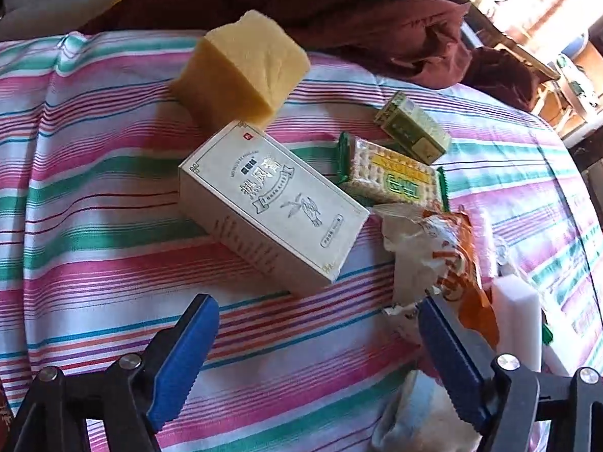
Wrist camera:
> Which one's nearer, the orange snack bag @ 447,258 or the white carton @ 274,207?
The white carton.
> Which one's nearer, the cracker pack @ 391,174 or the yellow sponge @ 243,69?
The yellow sponge.
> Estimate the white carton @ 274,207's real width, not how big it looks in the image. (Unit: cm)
6.6cm.
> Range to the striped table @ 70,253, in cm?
13.3cm.
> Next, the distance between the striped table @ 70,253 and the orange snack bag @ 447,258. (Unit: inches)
8.8in.
